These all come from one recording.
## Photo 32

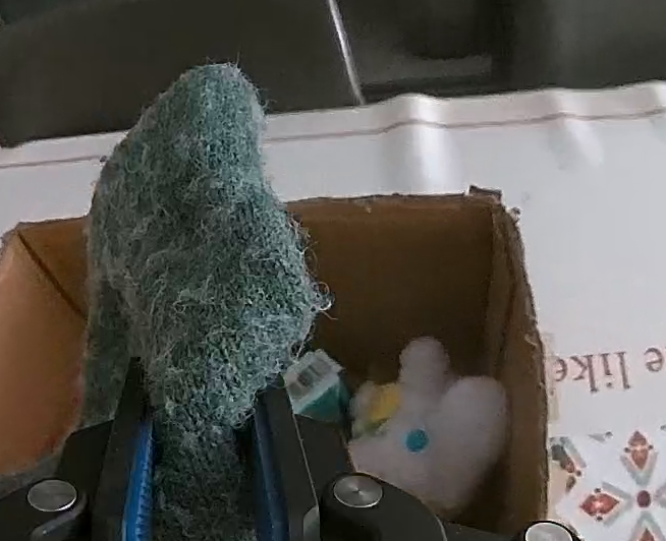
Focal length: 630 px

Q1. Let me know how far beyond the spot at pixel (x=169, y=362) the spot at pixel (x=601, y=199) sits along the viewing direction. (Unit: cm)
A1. 33.0 cm

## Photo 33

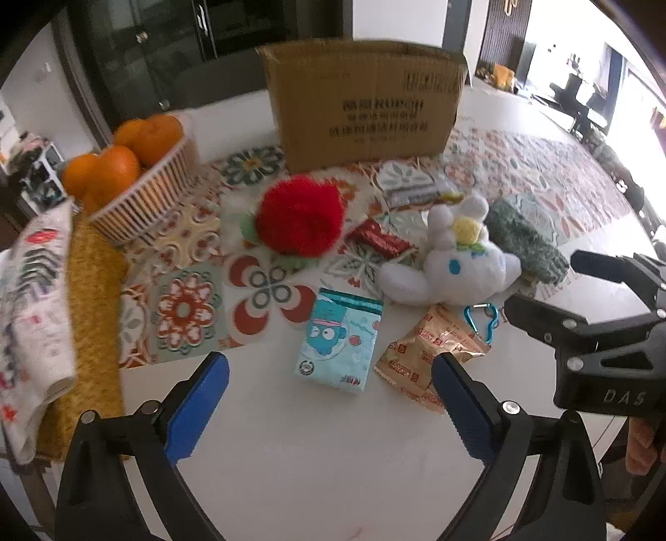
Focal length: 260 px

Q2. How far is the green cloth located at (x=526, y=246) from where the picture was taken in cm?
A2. 22.2 cm

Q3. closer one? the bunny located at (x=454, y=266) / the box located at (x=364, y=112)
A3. the bunny

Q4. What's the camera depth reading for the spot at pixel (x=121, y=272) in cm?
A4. 23.7 cm

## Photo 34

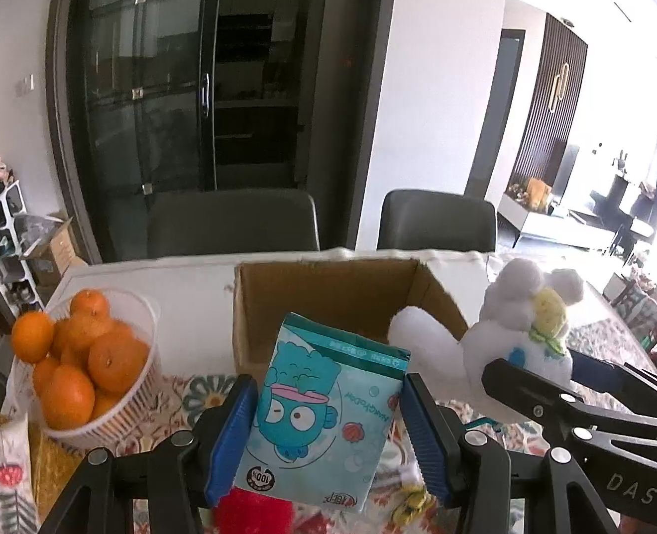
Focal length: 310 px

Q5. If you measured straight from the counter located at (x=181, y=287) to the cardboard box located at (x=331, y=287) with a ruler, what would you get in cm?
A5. 30.8 cm

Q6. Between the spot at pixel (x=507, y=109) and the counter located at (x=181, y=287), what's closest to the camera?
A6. the counter located at (x=181, y=287)

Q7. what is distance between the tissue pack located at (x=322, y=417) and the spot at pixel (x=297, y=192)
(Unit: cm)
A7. 57.4 cm

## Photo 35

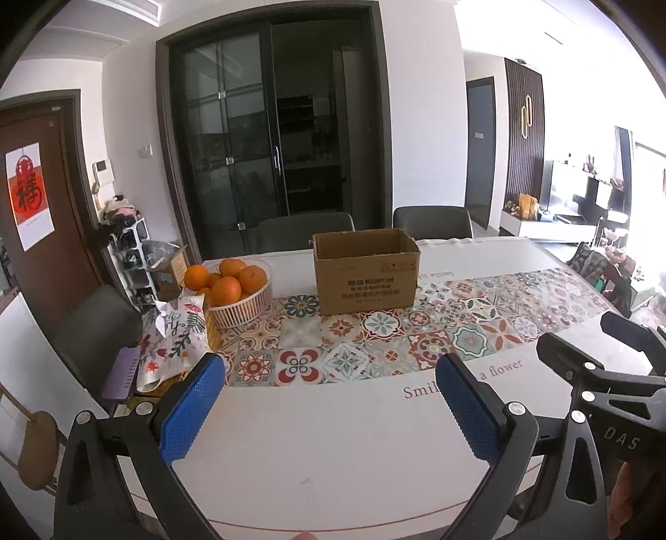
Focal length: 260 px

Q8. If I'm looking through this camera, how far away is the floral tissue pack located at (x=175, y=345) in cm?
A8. 33.9 cm

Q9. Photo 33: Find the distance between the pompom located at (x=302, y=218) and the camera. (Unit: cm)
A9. 19.6 cm

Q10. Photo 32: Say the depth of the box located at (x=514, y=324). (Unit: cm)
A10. 23.5 cm

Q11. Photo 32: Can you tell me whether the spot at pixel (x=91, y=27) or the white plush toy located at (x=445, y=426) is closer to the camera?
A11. the white plush toy located at (x=445, y=426)

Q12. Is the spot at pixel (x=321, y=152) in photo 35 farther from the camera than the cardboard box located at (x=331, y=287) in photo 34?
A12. yes

